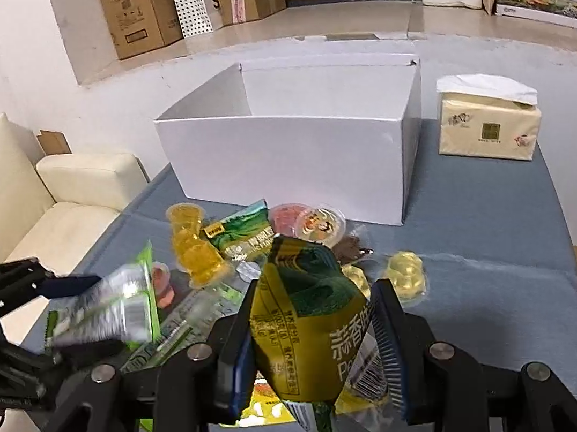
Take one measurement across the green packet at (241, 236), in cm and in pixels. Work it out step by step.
Physical span ≈ 5.6 cm
Edge pixels: (217, 249), (270, 223)
Apparent span = √((270 − 217)² + (249 − 223)²) = 59 px
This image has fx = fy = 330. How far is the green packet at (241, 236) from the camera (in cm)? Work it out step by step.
Depth = focal length × physical span / apparent span = 330 × 5.6 / 59 = 31.3 cm
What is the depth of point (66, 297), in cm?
20.2
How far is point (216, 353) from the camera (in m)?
0.076
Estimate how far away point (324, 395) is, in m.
0.083
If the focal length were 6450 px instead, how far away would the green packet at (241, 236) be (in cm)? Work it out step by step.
Depth = focal length × physical span / apparent span = 6450 × 5.6 / 59 = 612.2 cm
